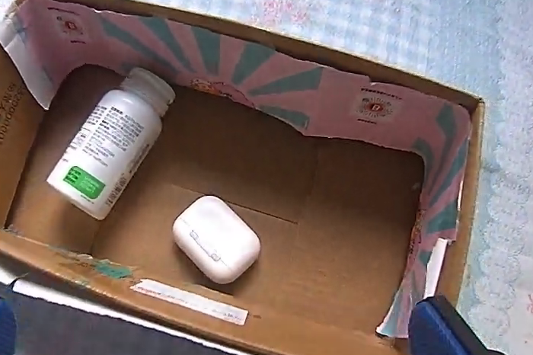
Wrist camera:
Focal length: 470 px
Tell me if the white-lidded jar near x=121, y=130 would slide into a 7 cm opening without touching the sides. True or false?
True
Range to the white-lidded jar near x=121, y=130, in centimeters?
30.8 cm
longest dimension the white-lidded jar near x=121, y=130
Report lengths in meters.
0.104 m
